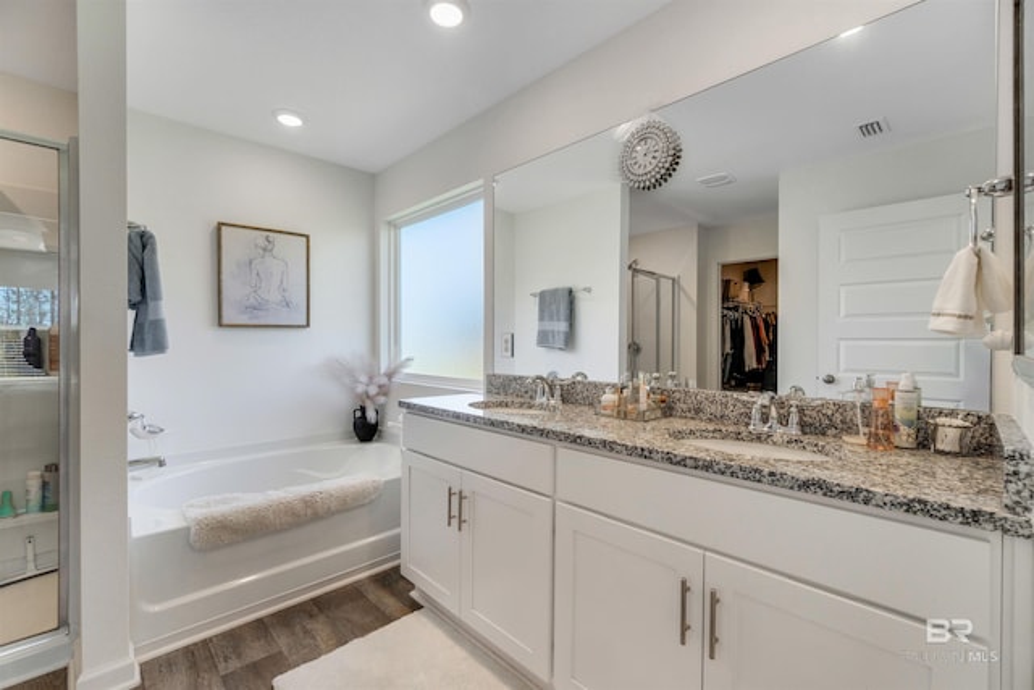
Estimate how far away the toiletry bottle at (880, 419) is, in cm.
119.8
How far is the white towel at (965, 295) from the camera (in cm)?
104.8
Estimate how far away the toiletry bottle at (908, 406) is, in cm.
116.2
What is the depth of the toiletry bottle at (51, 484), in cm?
194.2
